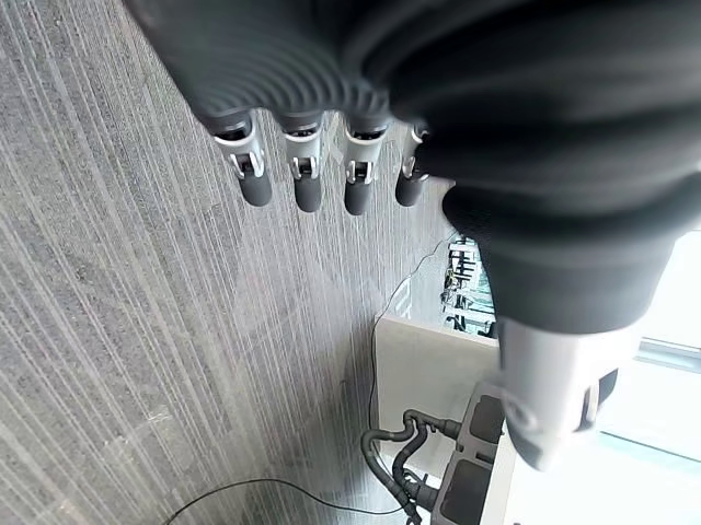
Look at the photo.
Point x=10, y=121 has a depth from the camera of 47.9 centimeters.
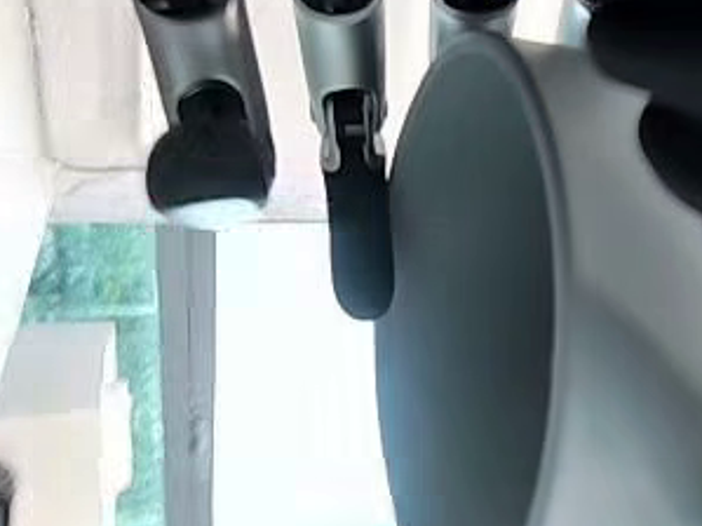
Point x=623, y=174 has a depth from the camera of 8.4 centimeters.
